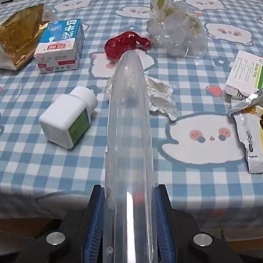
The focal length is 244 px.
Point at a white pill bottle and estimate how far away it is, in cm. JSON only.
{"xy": [69, 114], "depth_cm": 25.9}
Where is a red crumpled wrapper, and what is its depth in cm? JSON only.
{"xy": [126, 43], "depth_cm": 38.0}
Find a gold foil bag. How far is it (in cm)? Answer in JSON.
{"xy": [19, 37], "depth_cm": 40.4}
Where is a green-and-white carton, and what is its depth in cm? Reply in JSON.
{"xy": [249, 71], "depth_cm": 32.2}
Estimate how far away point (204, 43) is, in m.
0.372
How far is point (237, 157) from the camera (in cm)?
26.1
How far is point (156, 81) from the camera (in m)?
0.296
